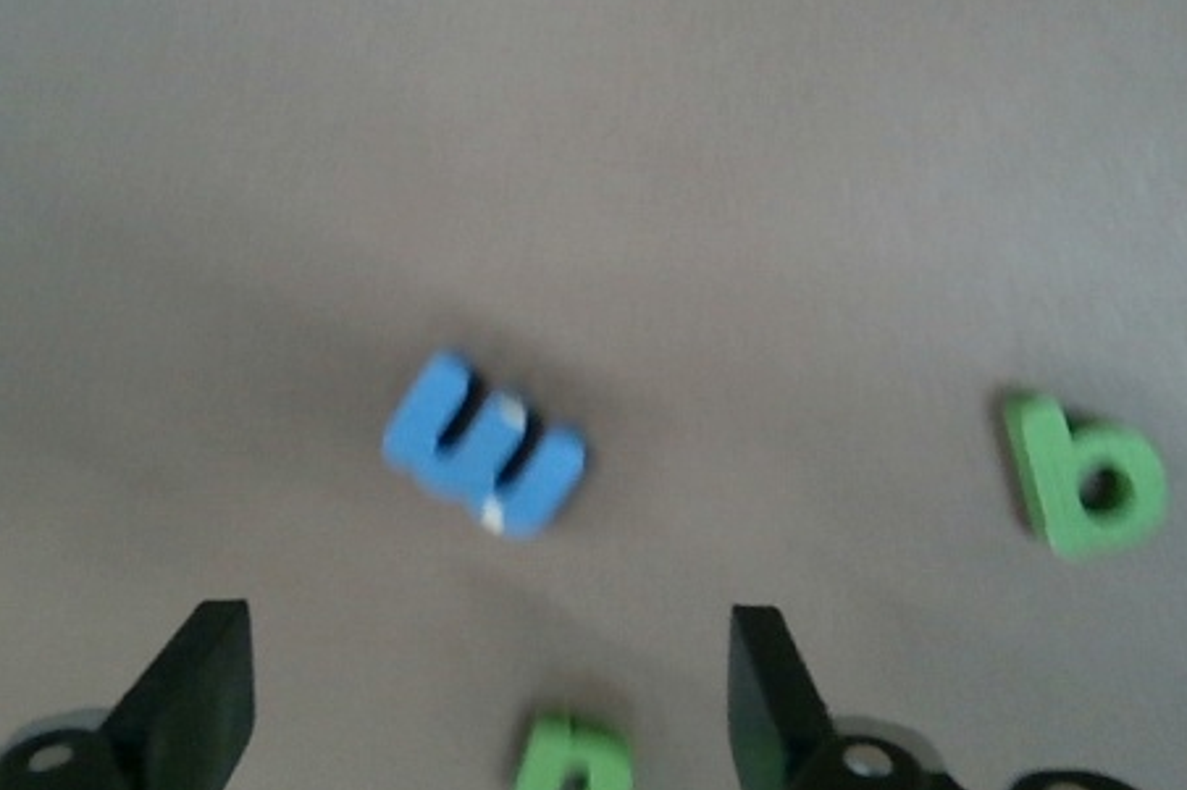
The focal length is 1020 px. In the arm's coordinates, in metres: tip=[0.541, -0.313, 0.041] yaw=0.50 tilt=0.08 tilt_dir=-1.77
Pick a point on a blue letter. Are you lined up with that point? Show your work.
Blue letter: pixel (487, 442)
Going straight down, the gripper lands at: (514, 558)
Gap right in the picture ≈ -0.004 m
Gap up in the picture ≈ 0.027 m
Picture right, in the arm's axes = (cos(yaw), sin(yaw)) = (cos(0.50), sin(0.50)) = (0.878, 0.479)
Picture up, in the arm's axes = (-sin(yaw), cos(yaw)) = (-0.479, 0.878)
Move = gap right × picture right + gap up × picture up = -0.004 × (0.878, 0.479) + 0.027 × (-0.479, 0.878) = (-0.016, 0.022) m
Target = tip + move = (0.541, -0.313) + (-0.016, 0.022) = (0.525, -0.291) m
Length of the move = √((-0.016)² + 0.022²) = 0.027 m
Lined up (within 0.02 m)? 0.027 ≥ 0.02, so no
